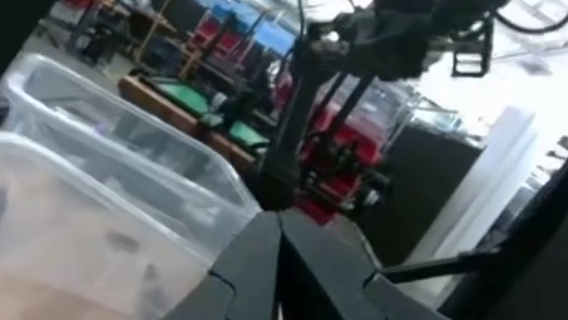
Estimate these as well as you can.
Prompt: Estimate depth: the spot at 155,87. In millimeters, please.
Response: The depth is 2022 millimeters.

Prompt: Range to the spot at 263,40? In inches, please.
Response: 188 inches or so.

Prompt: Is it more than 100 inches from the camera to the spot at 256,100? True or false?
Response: False

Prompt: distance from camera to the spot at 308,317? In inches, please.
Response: That's 3 inches.

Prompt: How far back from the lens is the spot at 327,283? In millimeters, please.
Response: The depth is 72 millimeters.

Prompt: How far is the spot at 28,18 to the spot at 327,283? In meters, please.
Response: About 3.52 meters.

